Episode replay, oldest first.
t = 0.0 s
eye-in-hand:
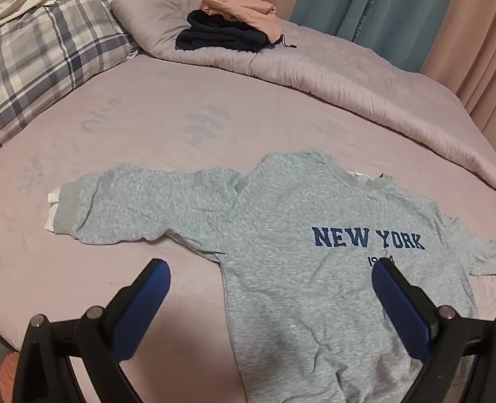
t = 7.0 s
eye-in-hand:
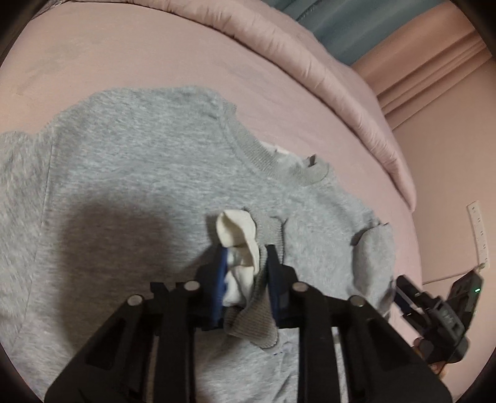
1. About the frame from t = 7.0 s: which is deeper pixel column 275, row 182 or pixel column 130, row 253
Pixel column 275, row 182
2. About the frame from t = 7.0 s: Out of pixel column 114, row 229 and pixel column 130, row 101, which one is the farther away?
Pixel column 130, row 101
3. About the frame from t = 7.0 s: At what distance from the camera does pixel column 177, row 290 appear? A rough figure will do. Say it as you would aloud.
Three inches
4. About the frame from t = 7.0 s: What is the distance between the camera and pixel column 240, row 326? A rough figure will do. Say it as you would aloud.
Four inches
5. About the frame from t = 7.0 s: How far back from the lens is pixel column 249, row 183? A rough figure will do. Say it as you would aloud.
Six inches
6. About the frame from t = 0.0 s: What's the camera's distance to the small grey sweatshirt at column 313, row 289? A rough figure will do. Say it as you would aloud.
Eleven inches
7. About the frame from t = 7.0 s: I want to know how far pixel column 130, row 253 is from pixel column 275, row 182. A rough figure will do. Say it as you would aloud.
Five inches
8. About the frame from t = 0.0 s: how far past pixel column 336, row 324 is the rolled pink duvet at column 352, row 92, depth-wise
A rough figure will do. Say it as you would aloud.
Thirteen inches
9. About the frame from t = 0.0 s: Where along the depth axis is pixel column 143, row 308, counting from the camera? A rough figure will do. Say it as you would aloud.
Three inches
